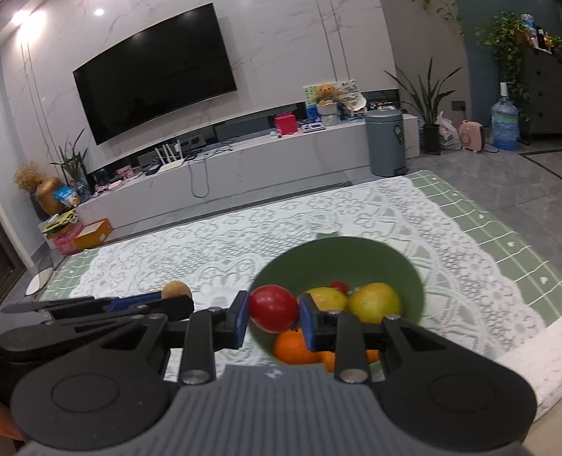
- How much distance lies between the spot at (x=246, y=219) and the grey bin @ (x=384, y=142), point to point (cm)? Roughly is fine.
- Approximately 124 centimeters.
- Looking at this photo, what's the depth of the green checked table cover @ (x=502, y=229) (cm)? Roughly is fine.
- The depth is 39 centimeters.
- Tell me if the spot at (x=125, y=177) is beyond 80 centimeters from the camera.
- Yes
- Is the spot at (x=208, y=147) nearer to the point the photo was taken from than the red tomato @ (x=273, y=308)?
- No
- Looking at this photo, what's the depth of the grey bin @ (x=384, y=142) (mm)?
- About 1513 millimeters from the camera.
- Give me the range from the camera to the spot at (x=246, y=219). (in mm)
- Roughly 640 millimeters from the viewpoint.
